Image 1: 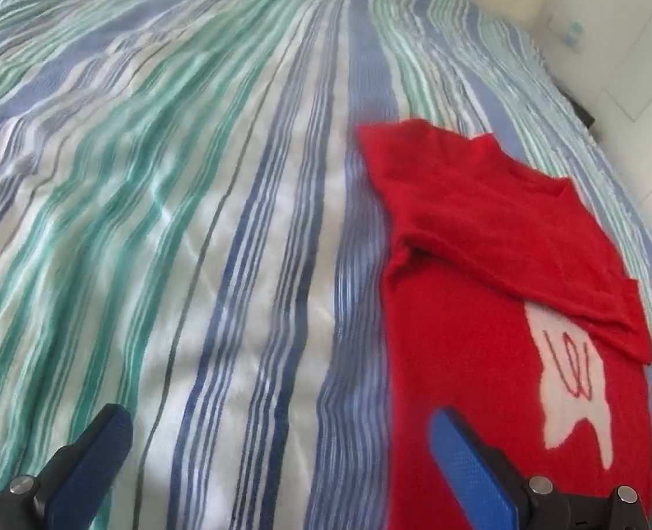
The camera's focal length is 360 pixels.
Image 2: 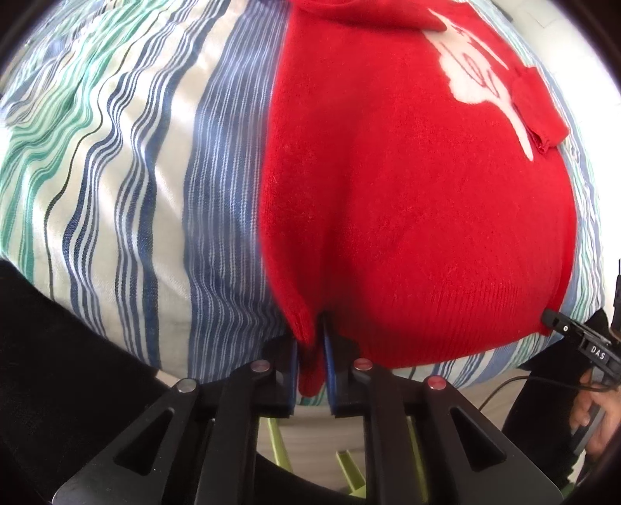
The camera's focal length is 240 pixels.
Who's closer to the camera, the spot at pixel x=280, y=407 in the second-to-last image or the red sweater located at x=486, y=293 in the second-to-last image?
the spot at pixel x=280, y=407 in the second-to-last image
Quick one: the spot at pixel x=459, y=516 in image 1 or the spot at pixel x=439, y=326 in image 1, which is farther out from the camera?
the spot at pixel x=439, y=326 in image 1
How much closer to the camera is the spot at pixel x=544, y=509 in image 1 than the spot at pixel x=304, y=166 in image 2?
0.042 metres
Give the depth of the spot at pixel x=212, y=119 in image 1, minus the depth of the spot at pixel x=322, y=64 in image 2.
0.143 metres
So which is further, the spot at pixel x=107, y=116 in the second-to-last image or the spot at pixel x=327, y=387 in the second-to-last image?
the spot at pixel x=107, y=116 in the second-to-last image
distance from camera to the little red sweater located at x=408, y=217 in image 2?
0.108 metres
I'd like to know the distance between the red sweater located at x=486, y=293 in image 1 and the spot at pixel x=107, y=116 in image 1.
0.297 metres
